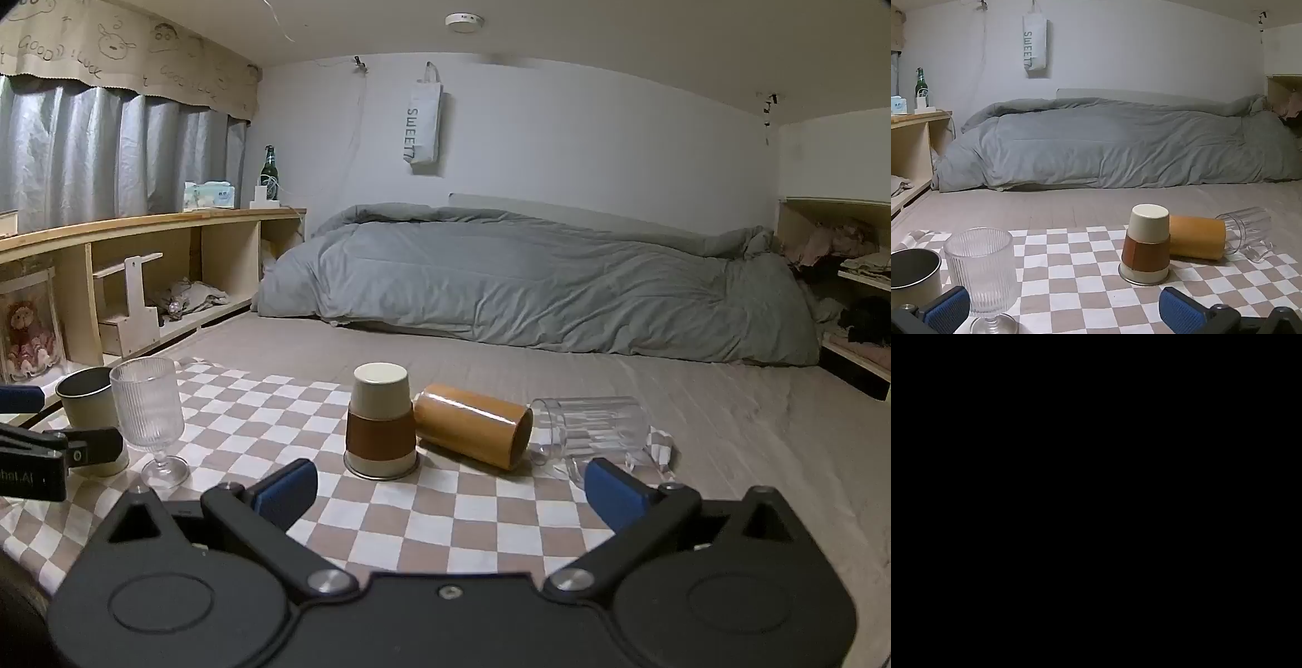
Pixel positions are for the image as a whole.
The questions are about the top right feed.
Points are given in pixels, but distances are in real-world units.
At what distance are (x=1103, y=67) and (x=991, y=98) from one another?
1.962 ft

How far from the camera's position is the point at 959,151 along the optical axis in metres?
1.028

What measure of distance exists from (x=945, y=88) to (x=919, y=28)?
1.366 ft

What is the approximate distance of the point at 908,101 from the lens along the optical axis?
4.225 ft

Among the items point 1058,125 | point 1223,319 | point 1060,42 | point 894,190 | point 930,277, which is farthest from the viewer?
point 1060,42

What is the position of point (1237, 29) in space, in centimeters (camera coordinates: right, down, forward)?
(91.5, -91.8, 154.7)

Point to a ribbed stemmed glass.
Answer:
(984, 280)

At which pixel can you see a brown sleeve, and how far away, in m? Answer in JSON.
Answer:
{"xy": [1146, 248], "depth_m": 0.383}

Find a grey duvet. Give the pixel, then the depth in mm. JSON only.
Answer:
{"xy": [1118, 144], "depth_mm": 1196}

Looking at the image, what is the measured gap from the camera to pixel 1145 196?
1041mm

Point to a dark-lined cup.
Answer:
(907, 280)

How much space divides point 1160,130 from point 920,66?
4.177ft

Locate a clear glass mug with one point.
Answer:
(1245, 231)

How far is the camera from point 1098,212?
0.884 metres

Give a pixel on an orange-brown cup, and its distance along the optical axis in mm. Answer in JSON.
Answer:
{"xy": [1198, 236], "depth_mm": 441}

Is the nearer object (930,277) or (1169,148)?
(930,277)

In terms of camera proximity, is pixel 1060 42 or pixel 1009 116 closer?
pixel 1009 116

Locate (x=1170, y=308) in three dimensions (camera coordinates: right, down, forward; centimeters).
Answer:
(3.7, 6.6, 12.2)

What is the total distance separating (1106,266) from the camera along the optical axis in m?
0.434

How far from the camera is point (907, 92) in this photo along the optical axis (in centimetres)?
127.7

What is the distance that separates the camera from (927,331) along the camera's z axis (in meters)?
0.064

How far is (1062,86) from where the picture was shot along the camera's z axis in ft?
4.748

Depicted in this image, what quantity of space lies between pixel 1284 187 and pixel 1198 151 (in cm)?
48.5
